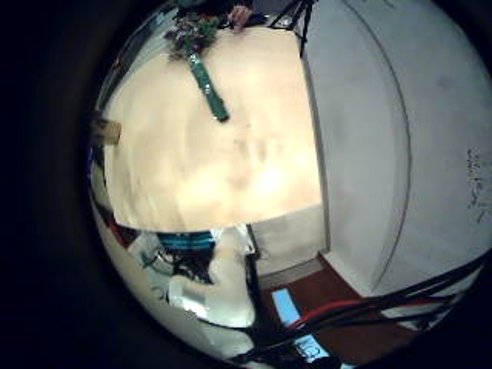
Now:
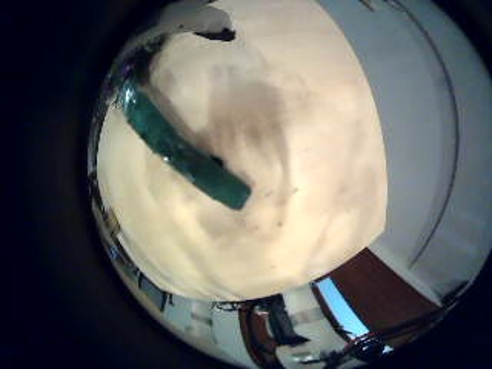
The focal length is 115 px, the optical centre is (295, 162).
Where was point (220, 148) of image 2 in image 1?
[225, 100]
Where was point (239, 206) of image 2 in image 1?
[220, 119]
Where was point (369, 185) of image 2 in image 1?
[297, 146]
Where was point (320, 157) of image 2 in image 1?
[266, 117]
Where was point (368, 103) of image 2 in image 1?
[303, 101]
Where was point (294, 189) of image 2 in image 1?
[249, 127]
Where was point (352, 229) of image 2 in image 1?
[282, 176]
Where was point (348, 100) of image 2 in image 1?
[289, 97]
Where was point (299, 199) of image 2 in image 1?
[249, 133]
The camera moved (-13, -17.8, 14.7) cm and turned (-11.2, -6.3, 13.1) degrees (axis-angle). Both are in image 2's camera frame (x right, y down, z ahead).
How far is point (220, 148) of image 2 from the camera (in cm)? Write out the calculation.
Match in image 1: (225, 100)
Lens distortion: too large to triangulate
Depth by eye ≈ 13.1 cm
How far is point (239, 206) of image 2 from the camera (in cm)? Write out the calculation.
Match in image 1: (220, 119)
Lens distortion: too large to triangulate
Depth by eye ≈ 12.2 cm
